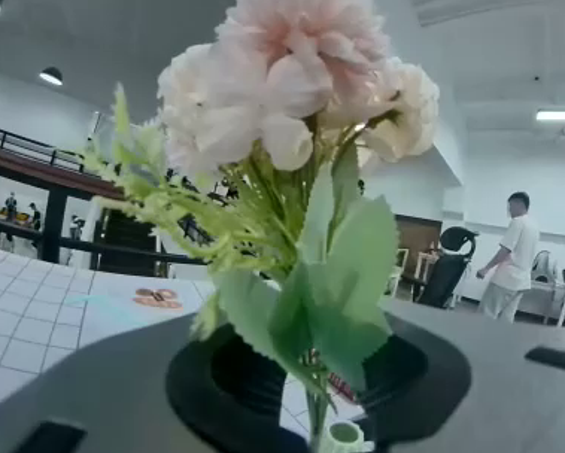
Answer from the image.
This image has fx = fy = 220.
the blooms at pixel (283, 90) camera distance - 0.074 metres
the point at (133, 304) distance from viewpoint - 0.513 metres
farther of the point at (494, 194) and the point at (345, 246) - the point at (494, 194)
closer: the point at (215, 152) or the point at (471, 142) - the point at (215, 152)
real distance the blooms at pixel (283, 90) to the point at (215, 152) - 0.038 metres
